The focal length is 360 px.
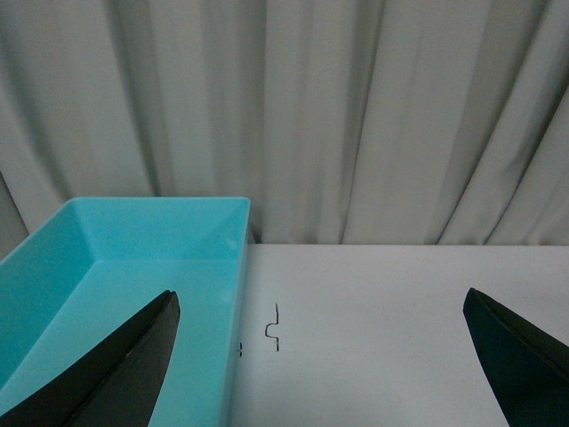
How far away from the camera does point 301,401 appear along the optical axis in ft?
1.125

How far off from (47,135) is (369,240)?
0.471m

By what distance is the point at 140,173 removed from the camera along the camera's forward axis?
1.534 ft

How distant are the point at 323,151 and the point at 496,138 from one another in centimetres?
22.7

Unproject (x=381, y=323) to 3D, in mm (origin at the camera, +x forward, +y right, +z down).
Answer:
(428, 118, 126)

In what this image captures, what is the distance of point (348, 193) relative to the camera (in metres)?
0.505

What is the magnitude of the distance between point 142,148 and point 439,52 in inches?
14.75

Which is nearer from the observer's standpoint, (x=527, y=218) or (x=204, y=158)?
(x=204, y=158)

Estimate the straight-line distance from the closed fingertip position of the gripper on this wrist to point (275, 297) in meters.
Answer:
0.366

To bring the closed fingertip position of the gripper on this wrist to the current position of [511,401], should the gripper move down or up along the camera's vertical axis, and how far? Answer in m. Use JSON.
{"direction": "down", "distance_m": 0.022}

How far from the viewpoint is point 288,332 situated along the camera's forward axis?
413 millimetres

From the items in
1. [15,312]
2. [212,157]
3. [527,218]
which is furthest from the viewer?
[527,218]

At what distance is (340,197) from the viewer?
0.506m

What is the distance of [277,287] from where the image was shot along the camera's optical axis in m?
0.473

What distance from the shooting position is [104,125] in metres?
0.428

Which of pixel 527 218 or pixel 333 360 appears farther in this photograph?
pixel 527 218

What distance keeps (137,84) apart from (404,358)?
441 millimetres

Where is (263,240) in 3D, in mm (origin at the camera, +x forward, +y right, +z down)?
(551, -32, 34)

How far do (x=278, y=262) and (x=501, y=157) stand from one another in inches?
13.35

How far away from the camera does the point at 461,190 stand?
517 mm

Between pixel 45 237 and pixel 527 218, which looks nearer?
pixel 45 237

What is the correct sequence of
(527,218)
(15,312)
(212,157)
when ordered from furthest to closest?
(527,218)
(212,157)
(15,312)

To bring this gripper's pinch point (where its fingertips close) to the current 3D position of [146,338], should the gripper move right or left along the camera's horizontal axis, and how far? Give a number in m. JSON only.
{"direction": "left", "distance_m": 0.040}

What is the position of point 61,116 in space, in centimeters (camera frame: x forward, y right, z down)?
(43.8, -27.7, -12.7)

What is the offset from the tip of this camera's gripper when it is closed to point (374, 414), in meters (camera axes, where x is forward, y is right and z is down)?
(0.233, 0.077, 0.165)

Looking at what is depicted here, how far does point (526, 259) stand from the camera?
538mm

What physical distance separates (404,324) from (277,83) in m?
0.322
